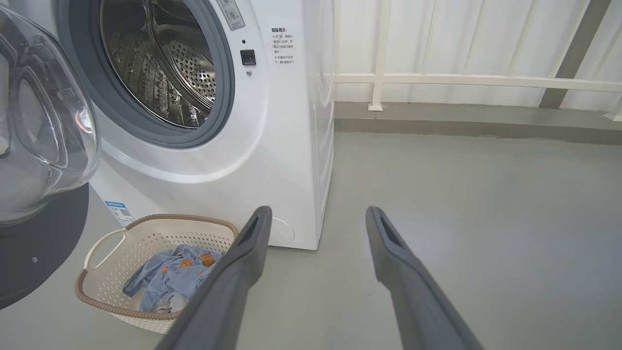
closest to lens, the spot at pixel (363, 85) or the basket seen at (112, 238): The basket seen at (112, 238)
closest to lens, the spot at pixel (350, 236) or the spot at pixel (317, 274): The spot at pixel (317, 274)
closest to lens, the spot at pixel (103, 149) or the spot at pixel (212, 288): The spot at pixel (212, 288)
